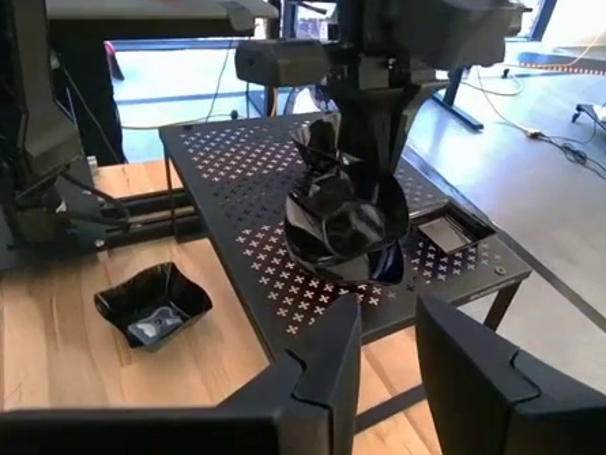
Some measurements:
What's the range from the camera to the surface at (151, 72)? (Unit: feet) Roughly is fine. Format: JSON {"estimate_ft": 10}
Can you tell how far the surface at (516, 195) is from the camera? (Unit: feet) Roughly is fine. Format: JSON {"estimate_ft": 8}
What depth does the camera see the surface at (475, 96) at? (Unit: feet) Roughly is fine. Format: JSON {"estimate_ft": 11}
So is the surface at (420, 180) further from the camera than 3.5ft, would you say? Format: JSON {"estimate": false}
